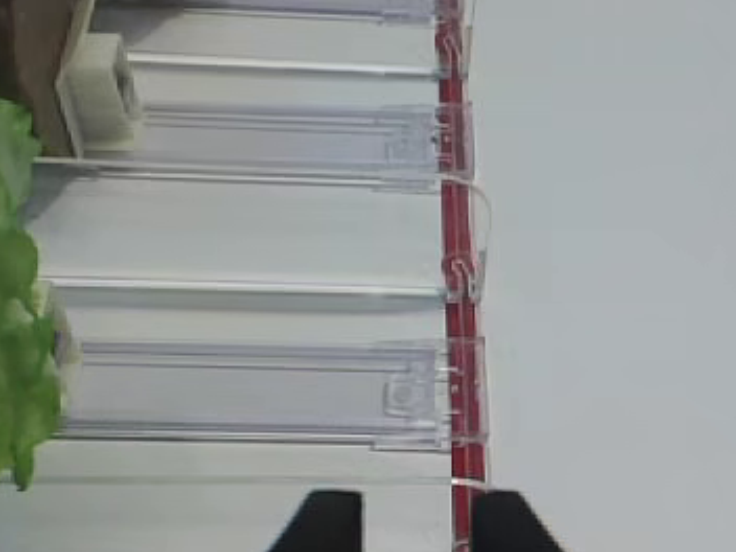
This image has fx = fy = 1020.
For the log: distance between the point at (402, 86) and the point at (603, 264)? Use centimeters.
11.8
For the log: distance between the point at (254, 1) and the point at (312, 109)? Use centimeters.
7.4
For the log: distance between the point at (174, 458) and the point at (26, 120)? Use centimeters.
10.8
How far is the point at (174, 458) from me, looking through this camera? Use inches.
12.4
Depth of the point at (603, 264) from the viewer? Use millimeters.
369
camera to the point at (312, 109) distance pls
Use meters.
0.418
